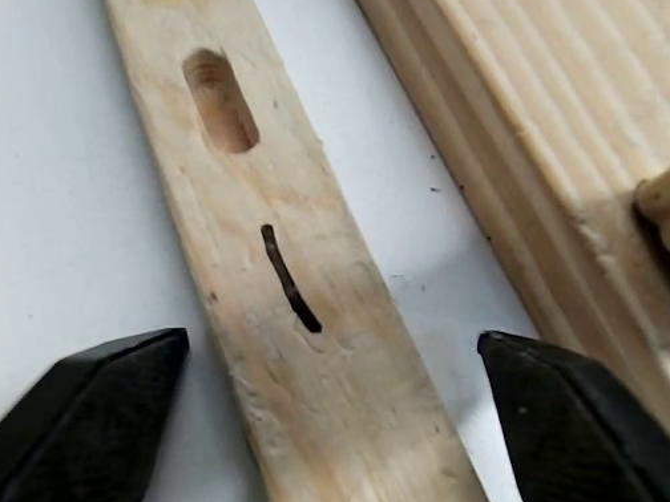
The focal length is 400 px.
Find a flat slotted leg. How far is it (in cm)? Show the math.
Position in the image: (283, 286)
Edges: (201, 299), (355, 228)
Apparent span = √((355 - 201)² + (299 - 228)²) = 170 px
Actual span ≈ 3.8 cm
Distance = focal length × actual span / apparent span = 400 × 3.8 / 170 = 8.9 cm
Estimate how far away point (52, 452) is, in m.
0.055
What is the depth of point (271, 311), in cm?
8.4
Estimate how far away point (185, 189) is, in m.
0.090
